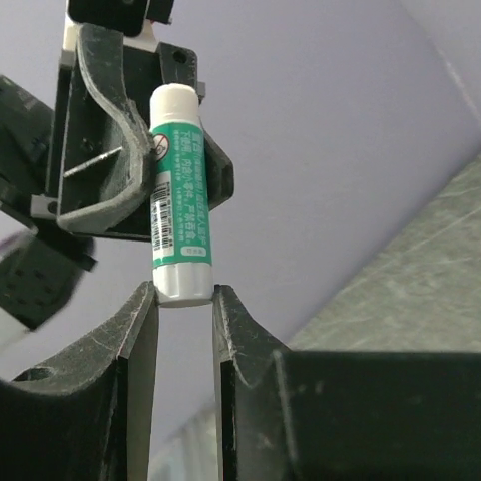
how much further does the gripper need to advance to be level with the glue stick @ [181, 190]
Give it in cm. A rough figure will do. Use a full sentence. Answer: The forward distance from the fingertips along the gripper's axis to the glue stick @ [181, 190] is 2 centimetres.
